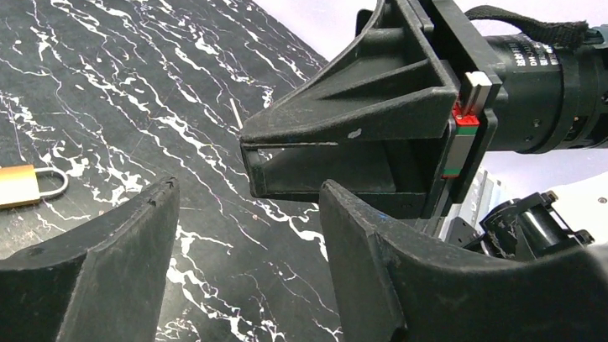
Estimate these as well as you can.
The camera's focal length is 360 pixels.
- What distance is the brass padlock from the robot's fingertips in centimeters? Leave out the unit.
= 25.2
